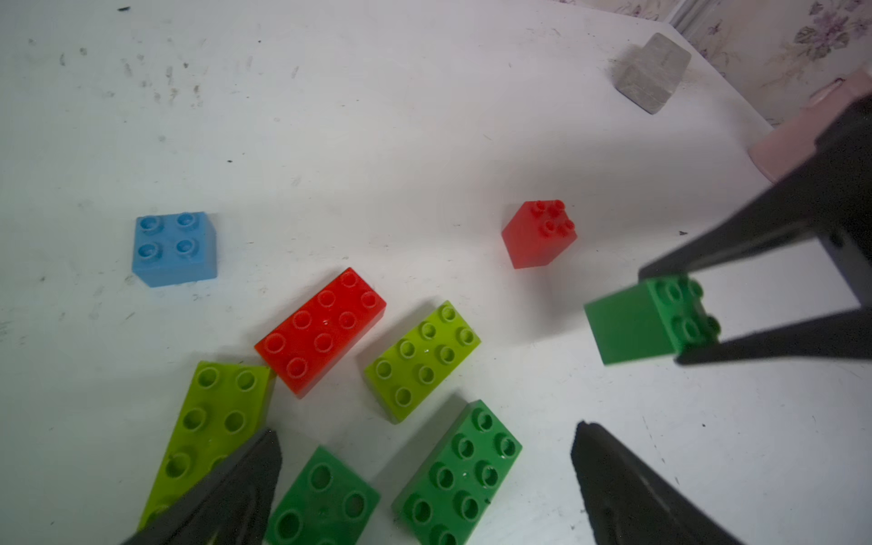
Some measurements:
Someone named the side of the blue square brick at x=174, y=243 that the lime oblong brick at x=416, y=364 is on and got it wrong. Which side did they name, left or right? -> Left
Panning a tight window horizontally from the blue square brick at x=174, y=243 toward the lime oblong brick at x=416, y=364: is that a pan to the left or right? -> Right
